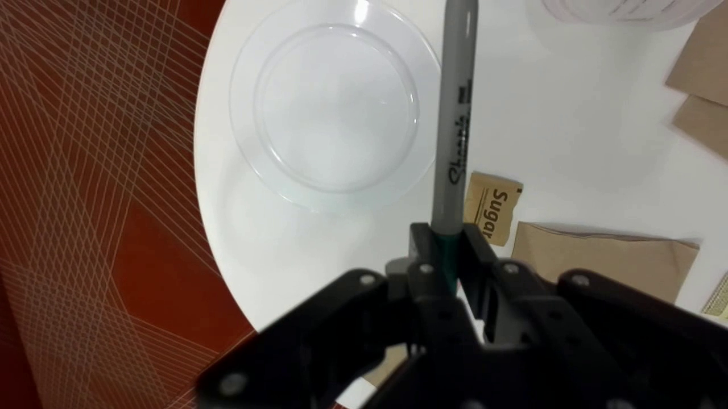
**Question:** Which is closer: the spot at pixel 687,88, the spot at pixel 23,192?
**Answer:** spot at pixel 687,88

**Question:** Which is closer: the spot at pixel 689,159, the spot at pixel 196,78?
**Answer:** spot at pixel 689,159

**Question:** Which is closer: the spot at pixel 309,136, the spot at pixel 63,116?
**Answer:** spot at pixel 309,136

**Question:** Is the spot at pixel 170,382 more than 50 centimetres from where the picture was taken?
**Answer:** yep

